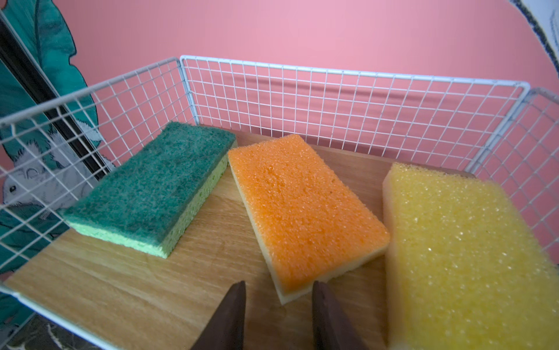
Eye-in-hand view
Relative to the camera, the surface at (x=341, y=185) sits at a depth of one hundred thirty-four millimetres.
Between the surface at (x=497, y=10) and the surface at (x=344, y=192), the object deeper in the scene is the surface at (x=497, y=10).
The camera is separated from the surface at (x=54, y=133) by four hundred ninety-eight millimetres.
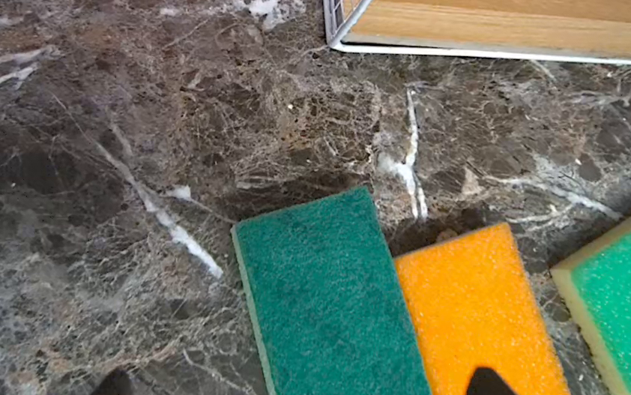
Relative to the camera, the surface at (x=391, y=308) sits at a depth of two hundred fifty-one millimetres.
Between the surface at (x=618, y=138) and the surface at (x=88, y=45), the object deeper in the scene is the surface at (x=618, y=138).
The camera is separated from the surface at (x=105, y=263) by two hundred thirty-seven millimetres.
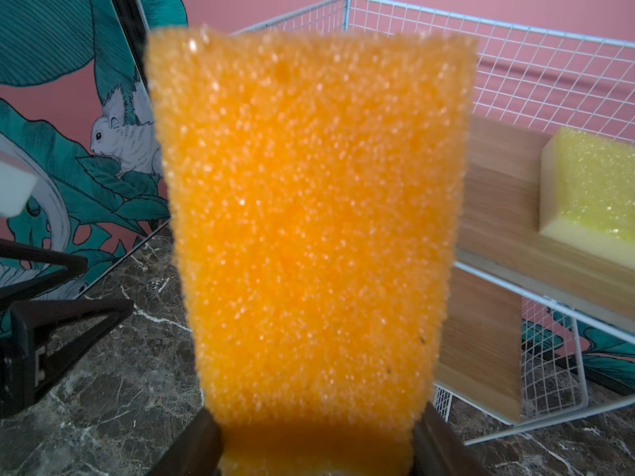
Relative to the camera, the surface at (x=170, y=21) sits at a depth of five hundred twenty-one millimetres.
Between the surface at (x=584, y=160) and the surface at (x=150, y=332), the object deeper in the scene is the surface at (x=150, y=332).
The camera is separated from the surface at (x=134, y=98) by six hundred three millimetres.
